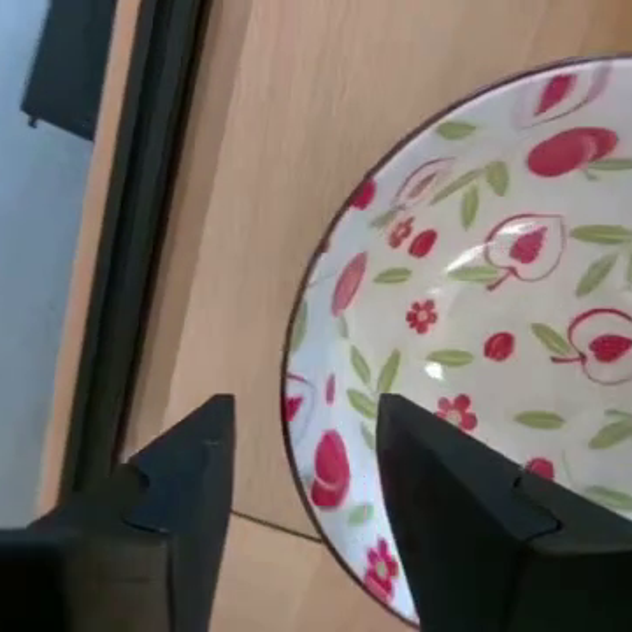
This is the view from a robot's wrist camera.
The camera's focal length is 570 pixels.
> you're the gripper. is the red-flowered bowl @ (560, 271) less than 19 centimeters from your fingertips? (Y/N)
Y
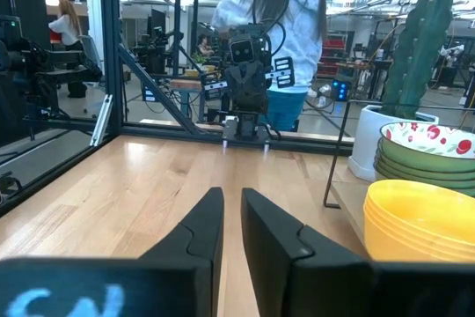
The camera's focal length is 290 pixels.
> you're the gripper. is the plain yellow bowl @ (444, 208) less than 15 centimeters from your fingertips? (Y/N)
N
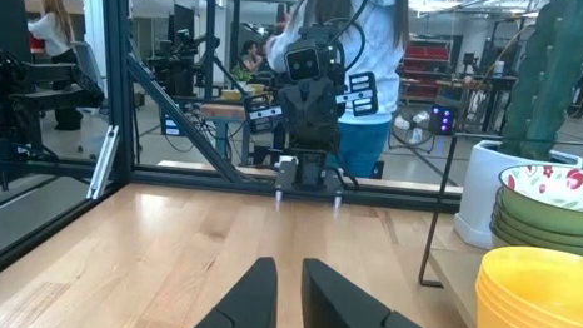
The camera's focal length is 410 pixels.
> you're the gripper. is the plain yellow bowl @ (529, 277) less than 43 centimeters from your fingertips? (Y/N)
Y
